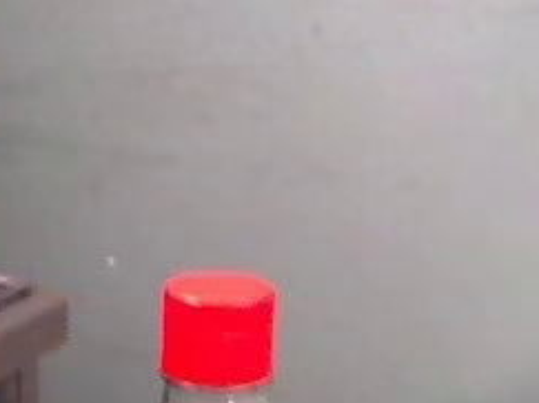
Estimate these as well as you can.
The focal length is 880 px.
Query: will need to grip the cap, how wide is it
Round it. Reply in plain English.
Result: The cap is roughly 1 inch across.
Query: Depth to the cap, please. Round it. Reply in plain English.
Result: The depth of the cap is 8 inches.
